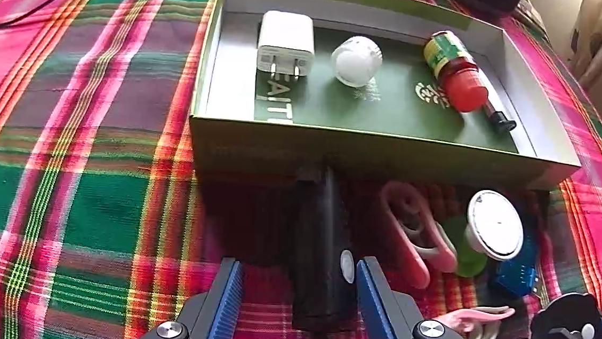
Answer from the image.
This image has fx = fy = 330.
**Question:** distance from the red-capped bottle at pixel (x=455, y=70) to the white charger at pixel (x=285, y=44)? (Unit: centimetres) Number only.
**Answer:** 11.2

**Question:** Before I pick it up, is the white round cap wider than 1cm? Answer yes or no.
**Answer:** yes

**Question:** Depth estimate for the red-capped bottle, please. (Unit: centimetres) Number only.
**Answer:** 19.1

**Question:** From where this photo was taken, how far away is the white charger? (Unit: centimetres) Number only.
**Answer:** 17.4

